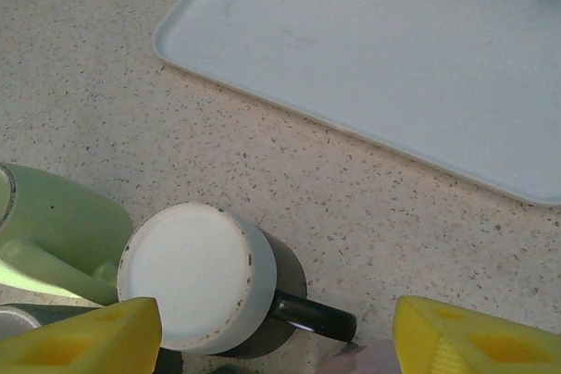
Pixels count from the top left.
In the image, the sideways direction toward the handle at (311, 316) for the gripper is right.
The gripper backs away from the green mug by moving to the right.
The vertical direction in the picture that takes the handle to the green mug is up.
